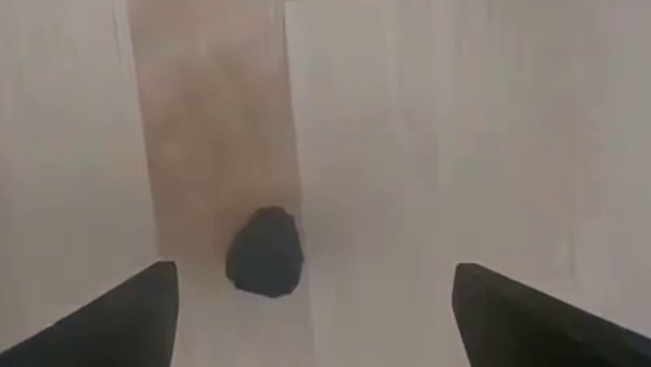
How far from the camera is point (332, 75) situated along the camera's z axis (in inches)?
6.38

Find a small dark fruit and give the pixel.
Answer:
(264, 253)

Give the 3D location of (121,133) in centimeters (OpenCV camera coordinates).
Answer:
(-6.3, -1.5, 14.9)

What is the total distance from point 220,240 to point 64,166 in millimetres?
54

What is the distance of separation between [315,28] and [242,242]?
70 millimetres

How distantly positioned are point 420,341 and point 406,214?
45mm

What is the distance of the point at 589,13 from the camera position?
0.585 ft

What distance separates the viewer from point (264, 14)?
15.6 cm

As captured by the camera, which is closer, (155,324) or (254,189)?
(155,324)

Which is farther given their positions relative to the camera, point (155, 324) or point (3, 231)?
point (3, 231)

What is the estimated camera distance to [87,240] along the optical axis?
150 millimetres

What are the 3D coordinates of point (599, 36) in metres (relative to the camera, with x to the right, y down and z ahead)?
(0.088, -0.048, 0.180)

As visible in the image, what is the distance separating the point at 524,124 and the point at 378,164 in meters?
0.051

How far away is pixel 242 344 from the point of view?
16.3cm

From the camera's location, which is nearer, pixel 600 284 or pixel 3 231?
pixel 3 231

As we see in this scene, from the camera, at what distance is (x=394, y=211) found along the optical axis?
17.0cm

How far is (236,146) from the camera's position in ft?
0.516

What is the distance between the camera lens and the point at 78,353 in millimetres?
65
